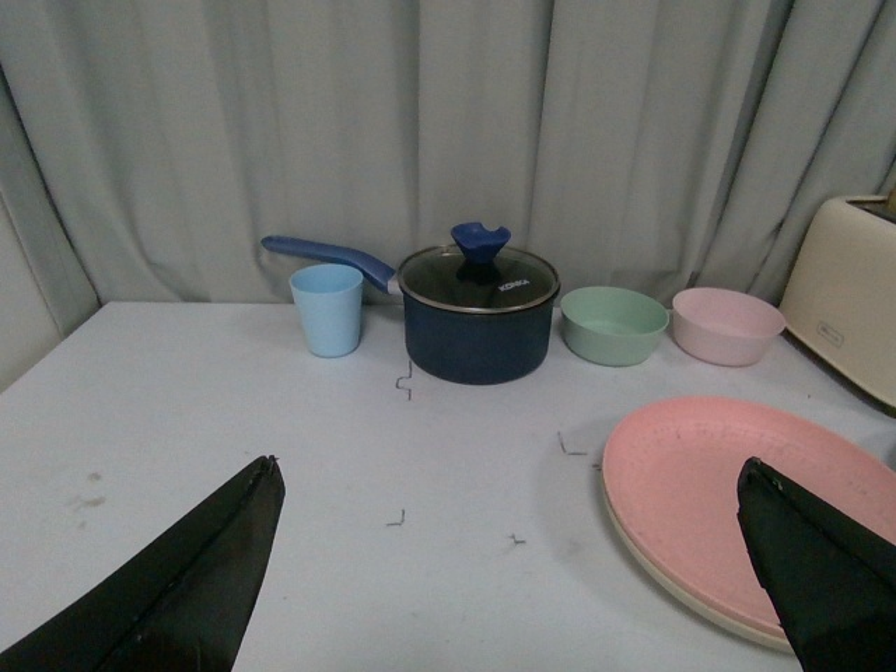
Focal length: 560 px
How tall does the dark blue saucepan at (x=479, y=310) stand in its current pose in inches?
It stands 5.4in high.
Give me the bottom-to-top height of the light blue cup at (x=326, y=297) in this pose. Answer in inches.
I'd say 3.4in.
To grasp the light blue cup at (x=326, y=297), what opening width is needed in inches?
About 2.6in.
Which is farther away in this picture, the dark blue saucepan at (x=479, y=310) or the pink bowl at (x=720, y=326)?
The pink bowl sits farther back.
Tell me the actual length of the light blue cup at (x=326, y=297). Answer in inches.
That's around 4.0in.
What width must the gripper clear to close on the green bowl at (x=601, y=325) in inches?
About 4.5in across.
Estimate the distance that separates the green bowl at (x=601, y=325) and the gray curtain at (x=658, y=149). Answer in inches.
Just about 8.2in.
